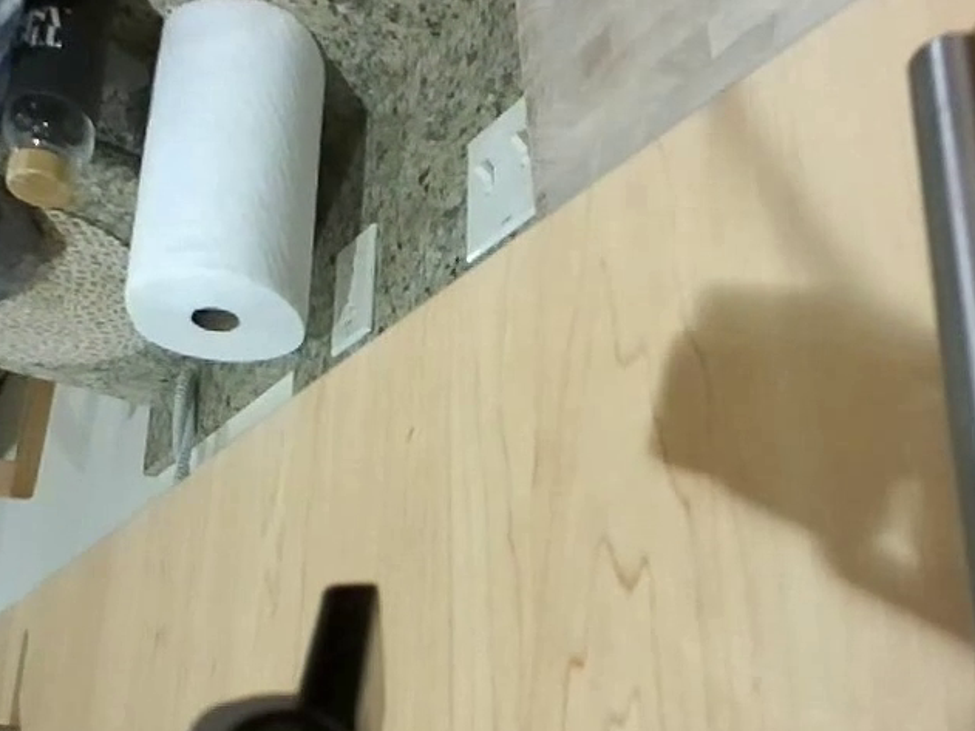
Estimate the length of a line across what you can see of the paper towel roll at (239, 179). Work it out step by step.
Physical size ≈ 14.9 cm
Endpoints: (141, 172), (315, 186)
Apparent size = sqrt((315 - 141)^2 + (186 - 172)^2) = 175 px
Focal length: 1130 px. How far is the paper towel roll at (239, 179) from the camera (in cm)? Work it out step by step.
Distance = focal length * physical size / apparent size = 1130 * 14.9 / 175 = 96.2 cm
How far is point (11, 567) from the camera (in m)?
2.126
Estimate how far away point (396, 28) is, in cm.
104.8
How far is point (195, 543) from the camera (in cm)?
45.5
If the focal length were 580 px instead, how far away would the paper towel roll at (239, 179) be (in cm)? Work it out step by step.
Distance = focal length * physical size / apparent size = 580 * 14.9 / 175 = 49.4 cm
